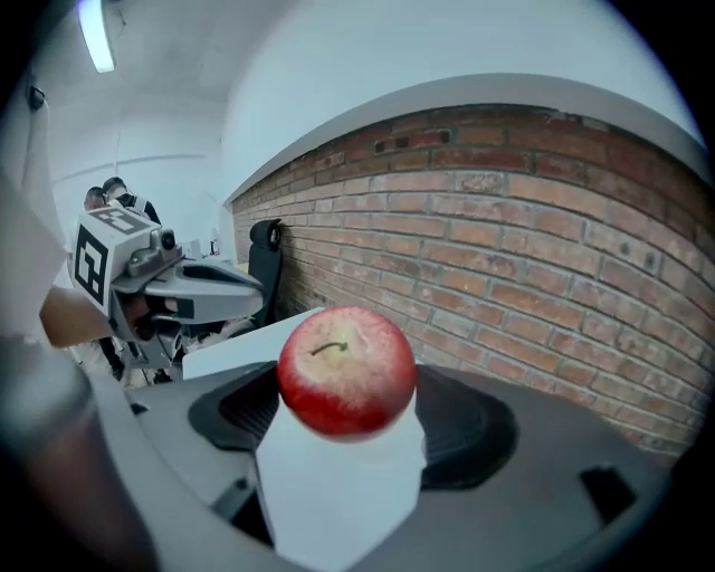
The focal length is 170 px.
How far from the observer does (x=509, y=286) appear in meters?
0.30

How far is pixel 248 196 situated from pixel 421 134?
1538 millimetres

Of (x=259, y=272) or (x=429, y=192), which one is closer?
(x=429, y=192)

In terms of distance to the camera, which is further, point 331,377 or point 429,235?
point 429,235

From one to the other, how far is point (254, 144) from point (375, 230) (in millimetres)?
898

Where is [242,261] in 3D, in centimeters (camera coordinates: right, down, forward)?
(-132.9, -28.9, 182.3)

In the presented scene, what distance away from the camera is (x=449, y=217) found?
0.36 metres

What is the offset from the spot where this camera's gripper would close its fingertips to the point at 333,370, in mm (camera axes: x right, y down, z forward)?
(-1, -18, -41)

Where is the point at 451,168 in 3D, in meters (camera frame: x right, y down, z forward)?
(0.235, -0.280, 0.318)

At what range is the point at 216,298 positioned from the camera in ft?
0.38

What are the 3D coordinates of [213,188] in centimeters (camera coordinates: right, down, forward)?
(-177.2, -124.8, 160.6)

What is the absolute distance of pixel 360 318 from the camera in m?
0.09

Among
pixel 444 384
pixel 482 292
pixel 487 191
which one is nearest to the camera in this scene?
pixel 444 384

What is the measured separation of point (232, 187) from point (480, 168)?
1666 mm

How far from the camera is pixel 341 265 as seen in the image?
0.66m

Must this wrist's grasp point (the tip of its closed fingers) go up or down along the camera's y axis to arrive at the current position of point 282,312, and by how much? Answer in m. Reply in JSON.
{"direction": "down", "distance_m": 0.147}

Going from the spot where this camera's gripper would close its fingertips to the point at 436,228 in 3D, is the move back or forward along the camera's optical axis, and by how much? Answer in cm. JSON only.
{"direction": "forward", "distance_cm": 28.1}

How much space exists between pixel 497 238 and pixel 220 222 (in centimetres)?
265.4

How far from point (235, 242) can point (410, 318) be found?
7.936 feet

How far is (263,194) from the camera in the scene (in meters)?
1.05

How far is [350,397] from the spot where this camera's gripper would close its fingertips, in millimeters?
46

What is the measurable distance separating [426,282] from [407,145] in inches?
15.02

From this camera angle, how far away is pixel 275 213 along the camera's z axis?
96.6 centimetres

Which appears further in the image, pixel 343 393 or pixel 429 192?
pixel 429 192

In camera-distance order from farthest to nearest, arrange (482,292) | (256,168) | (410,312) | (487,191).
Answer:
(256,168)
(410,312)
(482,292)
(487,191)

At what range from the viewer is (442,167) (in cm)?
33.1

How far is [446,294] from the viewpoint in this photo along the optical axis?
40.7cm
